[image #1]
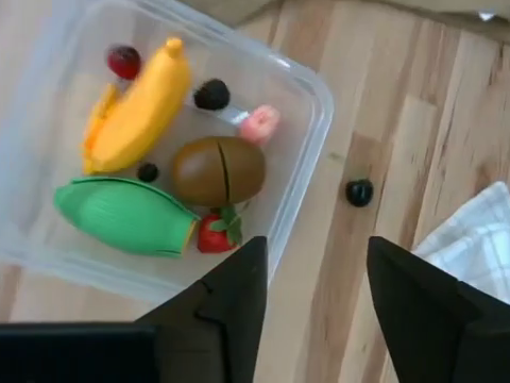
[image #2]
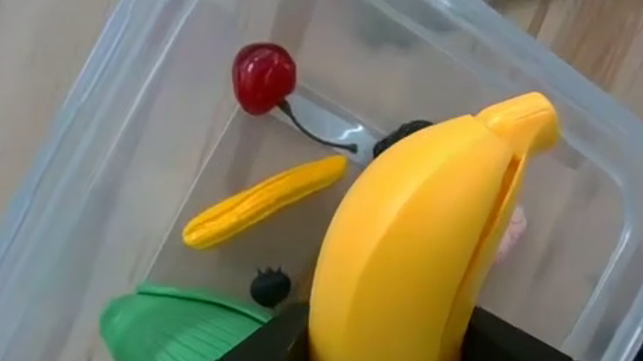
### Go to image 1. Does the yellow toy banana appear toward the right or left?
left

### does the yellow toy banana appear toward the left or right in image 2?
right

